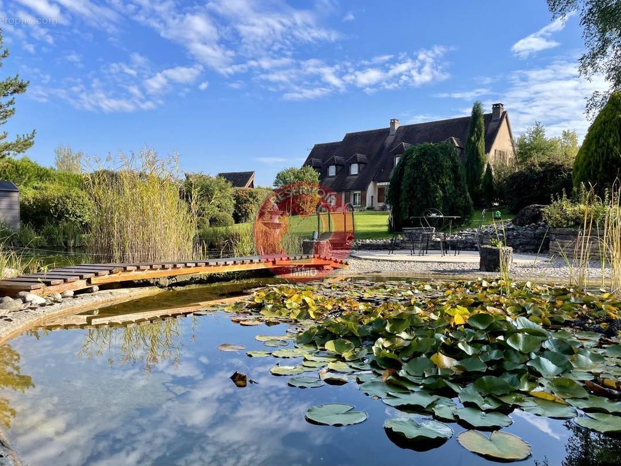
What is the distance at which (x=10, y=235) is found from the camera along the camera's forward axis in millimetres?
10727

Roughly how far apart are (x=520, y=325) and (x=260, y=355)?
153cm

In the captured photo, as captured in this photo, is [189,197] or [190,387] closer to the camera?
[190,387]

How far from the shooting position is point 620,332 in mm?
3104

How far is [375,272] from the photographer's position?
6.72 meters

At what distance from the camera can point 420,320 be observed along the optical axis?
280 centimetres

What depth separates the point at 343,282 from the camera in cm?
548

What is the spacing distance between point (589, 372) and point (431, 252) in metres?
7.75

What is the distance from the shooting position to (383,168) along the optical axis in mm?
27701

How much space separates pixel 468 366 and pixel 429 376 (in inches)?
8.7

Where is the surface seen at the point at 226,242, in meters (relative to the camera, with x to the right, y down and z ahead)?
(-1.91, 0.20, 9.96)

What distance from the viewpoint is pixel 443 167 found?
39.8 feet

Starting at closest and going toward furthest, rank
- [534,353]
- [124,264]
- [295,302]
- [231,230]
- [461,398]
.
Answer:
[461,398] < [534,353] < [295,302] < [124,264] < [231,230]

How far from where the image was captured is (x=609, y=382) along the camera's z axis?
2.08 metres

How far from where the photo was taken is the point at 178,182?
646 centimetres

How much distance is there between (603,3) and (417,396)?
667 inches

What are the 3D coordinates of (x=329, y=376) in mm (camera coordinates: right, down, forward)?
(97, 747, 2294)

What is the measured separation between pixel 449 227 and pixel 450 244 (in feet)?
2.65

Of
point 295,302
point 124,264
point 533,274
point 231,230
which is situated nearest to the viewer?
point 295,302

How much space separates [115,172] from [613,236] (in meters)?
6.02

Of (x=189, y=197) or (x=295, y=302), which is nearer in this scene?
(x=295, y=302)

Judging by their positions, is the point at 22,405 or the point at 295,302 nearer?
the point at 22,405

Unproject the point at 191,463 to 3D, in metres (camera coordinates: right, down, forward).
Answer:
(-0.42, 0.81, 1.54)
